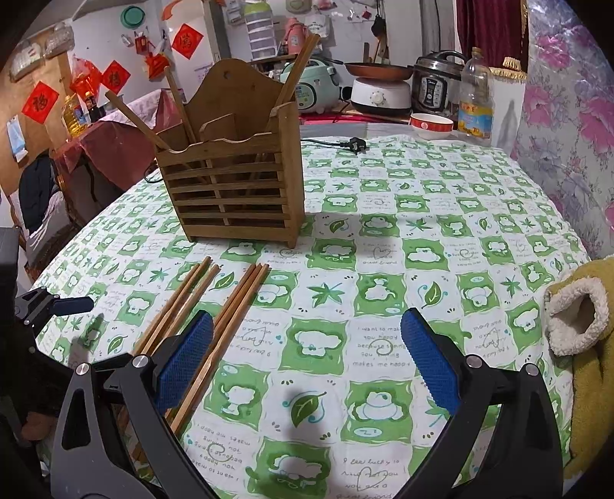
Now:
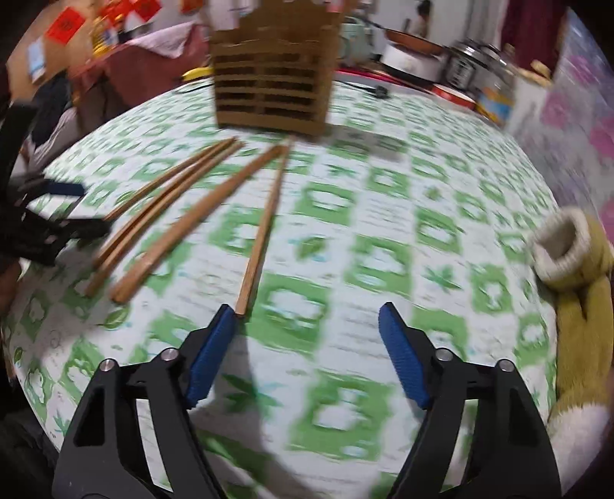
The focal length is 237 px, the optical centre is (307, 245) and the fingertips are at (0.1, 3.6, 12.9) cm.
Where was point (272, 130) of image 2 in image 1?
[245, 240]
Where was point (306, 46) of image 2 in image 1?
[257, 142]
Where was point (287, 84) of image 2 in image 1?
[247, 191]
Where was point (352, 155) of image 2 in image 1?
[336, 262]
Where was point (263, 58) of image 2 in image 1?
[214, 164]
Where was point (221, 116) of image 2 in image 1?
[189, 230]
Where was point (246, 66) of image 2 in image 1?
[198, 175]
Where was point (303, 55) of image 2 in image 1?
[256, 154]
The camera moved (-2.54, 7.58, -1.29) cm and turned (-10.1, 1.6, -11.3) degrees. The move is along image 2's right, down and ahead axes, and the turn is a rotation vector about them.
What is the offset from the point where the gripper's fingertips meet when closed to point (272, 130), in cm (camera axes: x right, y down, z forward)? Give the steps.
Match in image 1: (245, 240)
Lens distortion: too large to triangulate
Estimated depth ≈ 26.5 cm
Right of the camera ≈ -4.3 cm
Down from the camera ≈ -14.2 cm
From the fingertips = (right, down, depth) - fingertips = (-4.3, -14.2, 26.5) - (0.1, 3.6, 12.9) = (-4.4, -17.8, 13.6) cm
Would the fingertips close on that exact spot? no
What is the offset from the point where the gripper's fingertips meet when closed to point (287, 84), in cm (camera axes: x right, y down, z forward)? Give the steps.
Match in image 1: (247, 191)
Lens distortion: too large to triangulate
Estimated depth ≈ 21.2 cm
Right of the camera ≈ -2.2 cm
Down from the camera ≈ -17.4 cm
From the fingertips = (right, down, depth) - fingertips = (-2.2, -17.4, 21.2) - (0.1, 3.6, 12.9) = (-2.3, -21.0, 8.3) cm
Would the fingertips close on that exact spot? no
